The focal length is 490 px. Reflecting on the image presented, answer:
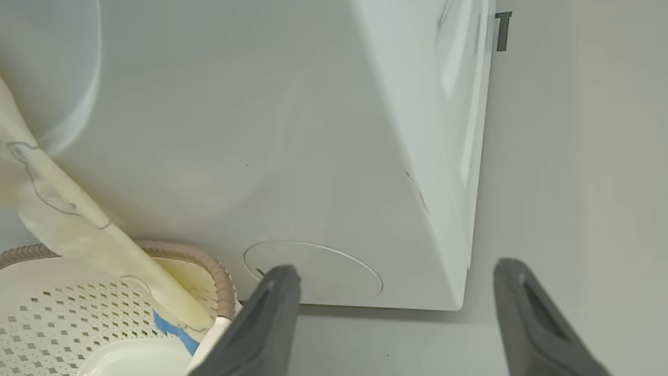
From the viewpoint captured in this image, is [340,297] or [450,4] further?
[340,297]

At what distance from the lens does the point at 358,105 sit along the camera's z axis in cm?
21.3

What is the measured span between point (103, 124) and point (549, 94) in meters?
0.425

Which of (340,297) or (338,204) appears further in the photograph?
(340,297)

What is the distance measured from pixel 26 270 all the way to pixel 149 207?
0.602 feet

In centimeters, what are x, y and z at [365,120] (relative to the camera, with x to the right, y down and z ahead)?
(1.4, -3.0, 22.0)

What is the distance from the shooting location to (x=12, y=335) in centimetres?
46.6

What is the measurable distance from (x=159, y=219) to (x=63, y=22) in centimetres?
14.7

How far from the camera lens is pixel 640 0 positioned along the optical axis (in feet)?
1.762

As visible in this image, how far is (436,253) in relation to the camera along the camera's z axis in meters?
0.300

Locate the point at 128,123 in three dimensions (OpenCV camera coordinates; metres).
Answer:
(-0.106, -0.033, 0.267)

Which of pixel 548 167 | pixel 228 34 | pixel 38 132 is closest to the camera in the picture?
pixel 228 34

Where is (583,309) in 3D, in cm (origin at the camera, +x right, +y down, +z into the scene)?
(19.5, 9.6, 35.8)

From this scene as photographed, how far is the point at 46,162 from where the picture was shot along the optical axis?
0.991ft

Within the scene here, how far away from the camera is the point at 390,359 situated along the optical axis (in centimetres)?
39.3

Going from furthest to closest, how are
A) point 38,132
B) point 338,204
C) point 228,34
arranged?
1. point 38,132
2. point 338,204
3. point 228,34

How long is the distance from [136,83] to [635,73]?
0.477 metres

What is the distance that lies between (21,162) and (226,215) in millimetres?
116

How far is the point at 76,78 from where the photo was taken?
27.3cm

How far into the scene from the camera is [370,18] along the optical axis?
7.38 inches

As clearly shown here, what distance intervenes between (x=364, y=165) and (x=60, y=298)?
0.368 meters

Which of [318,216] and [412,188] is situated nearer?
[412,188]

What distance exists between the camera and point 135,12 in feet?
0.668
